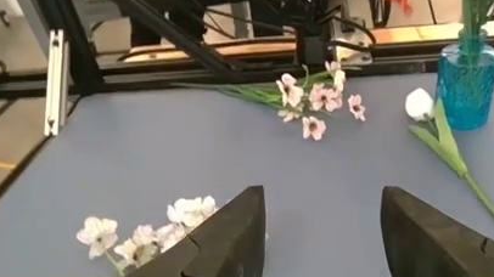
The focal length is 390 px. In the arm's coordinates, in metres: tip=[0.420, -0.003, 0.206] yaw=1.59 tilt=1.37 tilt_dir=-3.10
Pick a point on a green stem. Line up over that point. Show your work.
Green stem: at (492, 208)
Going straight down, the gripper lands: below the picture
Error right in the picture ~ 0.157 m
Error up in the picture ~ 0.186 m
Picture right, in the arm's axes = (cos(yaw), sin(yaw)) = (cos(1.59), sin(1.59)) = (-0.019, 1.000)
Picture up, in the arm's axes = (-sin(yaw), cos(yaw)) = (-1.000, -0.019)
Move = error right * picture right + error up * picture up = 0.157 * (-0.019, 1.000) + 0.186 * (-1.000, -0.019) = (-0.189, 0.153) m
Goal = tip + move = (0.420, -0.003) + (-0.189, 0.153) = (0.231, 0.150) m
Distance to move = sqrt((-0.189)**2 + 0.153**2) = 0.243 m
Lined up before the move (within 0.02 m)? 0.243 >= 0.02, so no
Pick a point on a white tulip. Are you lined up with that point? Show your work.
White tulip: at (419, 105)
Going straight down, the gripper lands: below the picture
Error right in the picture ~ 0.128 m
Error up in the picture ~ 0.337 m
Picture right, in the arm's axes = (cos(yaw), sin(yaw)) = (cos(1.59), sin(1.59)) = (-0.019, 1.000)
Picture up, in the arm's axes = (-sin(yaw), cos(yaw)) = (-1.000, -0.019)
Move = error right * picture right + error up * picture up = 0.128 * (-0.019, 1.000) + 0.337 * (-1.000, -0.019) = (-0.339, 0.122) m
Goal = tip + move = (0.420, -0.003) + (-0.339, 0.122) = (0.081, 0.119) m
Distance to move = sqrt((-0.339)**2 + 0.122**2) = 0.360 m
Lined up (within 0.02 m)? 0.360 >= 0.02, so no
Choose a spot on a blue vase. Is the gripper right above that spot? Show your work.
Blue vase: at (470, 58)
Going straight down, the gripper lands: below the picture
Error right in the picture ~ 0.175 m
Error up in the picture ~ 0.322 m
Picture right, in the arm's axes = (cos(yaw), sin(yaw)) = (cos(1.59), sin(1.59)) = (-0.019, 1.000)
Picture up, in the arm's axes = (-sin(yaw), cos(yaw)) = (-1.000, -0.019)
Move = error right * picture right + error up * picture up = 0.175 * (-0.019, 1.000) + 0.322 * (-1.000, -0.019) = (-0.325, 0.169) m
Goal = tip + move = (0.420, -0.003) + (-0.325, 0.169) = (0.095, 0.166) m
Distance to move = sqrt((-0.325)**2 + 0.169**2) = 0.366 m
Lined up (within 0.02 m)? 0.366 >= 0.02, so no
